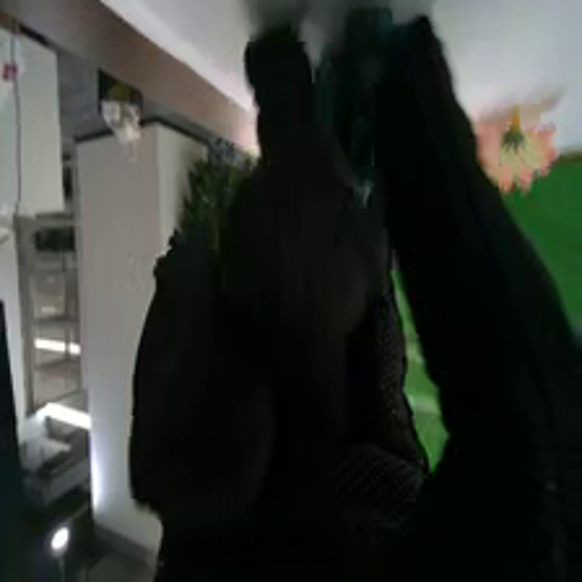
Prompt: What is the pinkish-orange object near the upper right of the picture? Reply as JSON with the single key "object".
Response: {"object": "a flower-like shape with pinkish-orange petals"}

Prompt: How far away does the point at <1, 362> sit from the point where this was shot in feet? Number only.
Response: 2.1

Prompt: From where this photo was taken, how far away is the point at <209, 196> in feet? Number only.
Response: 9.8

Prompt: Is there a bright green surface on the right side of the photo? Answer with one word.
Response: Yes

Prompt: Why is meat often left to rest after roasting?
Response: So it keeps more of its juices

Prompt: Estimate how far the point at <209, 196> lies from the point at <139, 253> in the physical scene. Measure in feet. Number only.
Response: 2.5

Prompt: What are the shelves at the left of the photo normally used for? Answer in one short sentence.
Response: They are used for storing or displaying things.

